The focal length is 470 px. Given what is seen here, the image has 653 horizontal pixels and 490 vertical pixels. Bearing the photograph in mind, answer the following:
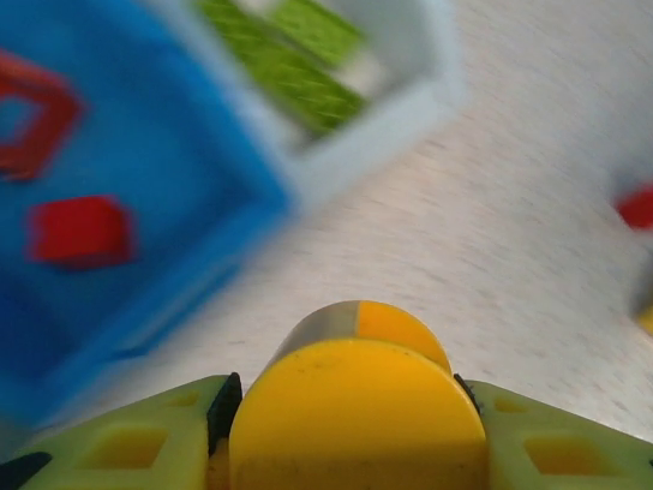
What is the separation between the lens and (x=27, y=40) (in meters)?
0.309

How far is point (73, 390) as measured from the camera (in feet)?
0.675

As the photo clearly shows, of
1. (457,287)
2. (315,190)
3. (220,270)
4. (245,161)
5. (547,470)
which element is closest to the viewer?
(547,470)

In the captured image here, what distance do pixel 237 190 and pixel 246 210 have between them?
0.205 feet

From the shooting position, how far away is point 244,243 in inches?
8.93

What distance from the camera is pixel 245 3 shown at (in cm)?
32.4

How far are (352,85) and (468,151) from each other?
0.088 metres

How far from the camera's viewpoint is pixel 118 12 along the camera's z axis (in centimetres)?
19.0

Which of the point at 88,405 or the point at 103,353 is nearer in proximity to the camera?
the point at 103,353

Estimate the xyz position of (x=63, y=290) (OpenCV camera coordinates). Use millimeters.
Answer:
(-150, 26, 270)

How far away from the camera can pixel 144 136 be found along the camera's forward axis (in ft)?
0.968

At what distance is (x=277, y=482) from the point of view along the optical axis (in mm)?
67

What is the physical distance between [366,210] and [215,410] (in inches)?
8.65

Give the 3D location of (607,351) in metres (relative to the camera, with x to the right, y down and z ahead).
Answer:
(0.162, 0.061, 0.263)

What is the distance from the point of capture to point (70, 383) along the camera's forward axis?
206 millimetres

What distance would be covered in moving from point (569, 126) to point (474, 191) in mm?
81

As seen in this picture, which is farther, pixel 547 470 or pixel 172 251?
pixel 172 251

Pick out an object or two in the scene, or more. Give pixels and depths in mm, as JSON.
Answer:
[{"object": "yellow round brick", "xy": [357, 423], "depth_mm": 65}, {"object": "red brick", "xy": [77, 231], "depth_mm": 247}]
